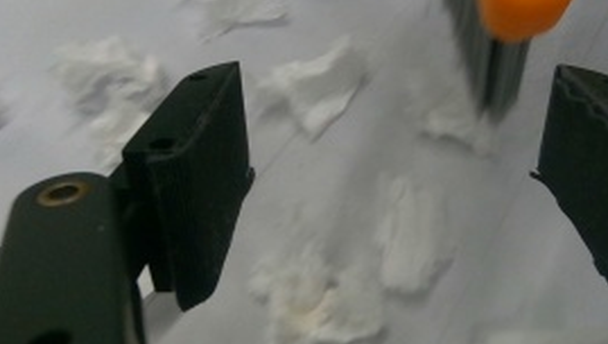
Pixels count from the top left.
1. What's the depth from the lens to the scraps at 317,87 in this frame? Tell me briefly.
21.6 cm from the camera.
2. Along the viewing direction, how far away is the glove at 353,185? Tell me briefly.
I don't see a glove.
